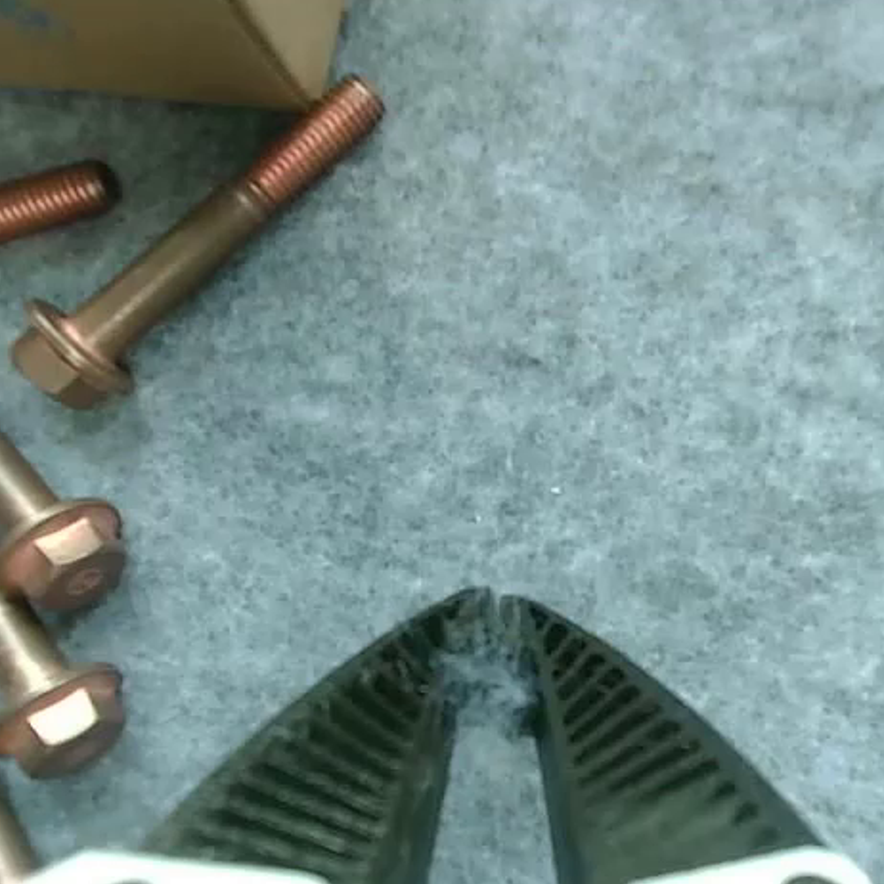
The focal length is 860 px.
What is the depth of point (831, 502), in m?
0.14
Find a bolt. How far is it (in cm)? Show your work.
Location: (69, 356)
Edges: (31, 380), (330, 167)
Span in the image = √((330 − 31)² + (380 − 167)²) = 367 px
Physical span ≈ 6.0 cm
Depth = focal length × physical span / span in the image = 860 × 6.0 / 367 = 14.1 cm
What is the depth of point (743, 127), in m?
0.15
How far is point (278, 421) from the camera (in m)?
0.15
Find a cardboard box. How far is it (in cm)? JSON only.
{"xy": [253, 46], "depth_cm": 13.3}
